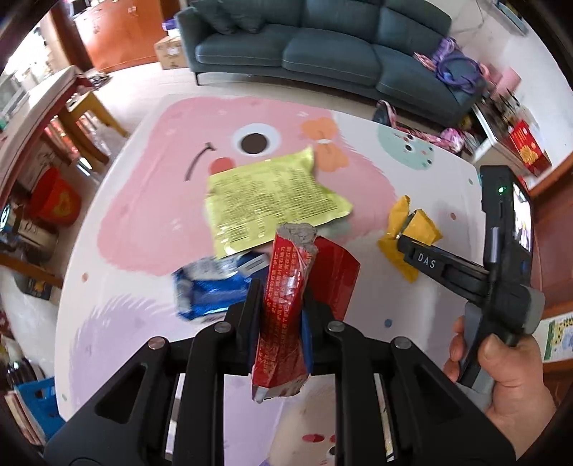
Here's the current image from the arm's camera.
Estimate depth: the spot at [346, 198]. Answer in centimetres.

25.6 cm

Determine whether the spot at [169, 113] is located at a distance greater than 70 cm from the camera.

No

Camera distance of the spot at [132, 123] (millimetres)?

1247 mm

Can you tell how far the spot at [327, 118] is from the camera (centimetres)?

31.0 cm

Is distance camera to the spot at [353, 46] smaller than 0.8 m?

No

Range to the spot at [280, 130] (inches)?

11.5 in

